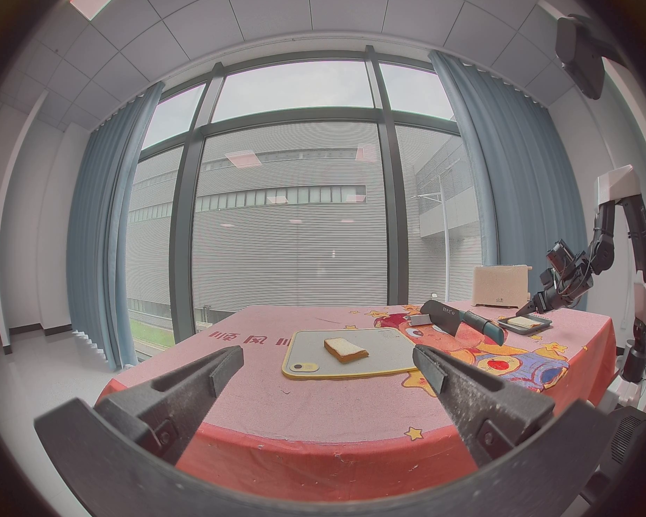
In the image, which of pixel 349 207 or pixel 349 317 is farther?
pixel 349 207

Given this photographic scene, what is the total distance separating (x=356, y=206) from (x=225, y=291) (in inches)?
40.38

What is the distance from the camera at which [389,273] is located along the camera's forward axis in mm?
1088

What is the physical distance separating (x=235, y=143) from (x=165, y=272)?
112.3 centimetres

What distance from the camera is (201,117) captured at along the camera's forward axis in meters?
1.095

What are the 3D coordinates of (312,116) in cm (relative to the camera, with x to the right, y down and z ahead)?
(-7.0, -99.7, 109.1)

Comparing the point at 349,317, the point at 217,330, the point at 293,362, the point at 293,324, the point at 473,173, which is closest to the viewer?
the point at 293,362

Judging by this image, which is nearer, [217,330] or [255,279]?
[217,330]

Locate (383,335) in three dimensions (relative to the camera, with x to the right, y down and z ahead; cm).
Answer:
(14.2, 18.1, 40.0)

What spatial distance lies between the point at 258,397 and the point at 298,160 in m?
1.262

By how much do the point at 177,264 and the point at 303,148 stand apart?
117.2 cm

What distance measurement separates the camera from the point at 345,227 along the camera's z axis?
1.110 meters

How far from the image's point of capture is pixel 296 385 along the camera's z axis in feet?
0.752

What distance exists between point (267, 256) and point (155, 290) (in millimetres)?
1035

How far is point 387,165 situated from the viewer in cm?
105.1

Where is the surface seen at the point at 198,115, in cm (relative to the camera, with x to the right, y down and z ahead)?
(-99.8, -115.3, 105.6)

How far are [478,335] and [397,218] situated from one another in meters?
0.779

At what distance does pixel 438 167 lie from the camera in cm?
105.9

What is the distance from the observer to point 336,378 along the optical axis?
24.6cm

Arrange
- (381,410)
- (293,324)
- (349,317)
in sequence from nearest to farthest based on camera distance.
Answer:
(381,410) → (293,324) → (349,317)

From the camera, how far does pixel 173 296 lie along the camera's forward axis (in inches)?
39.96

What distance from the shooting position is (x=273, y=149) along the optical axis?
3.761ft

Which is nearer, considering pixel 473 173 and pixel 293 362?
pixel 293 362
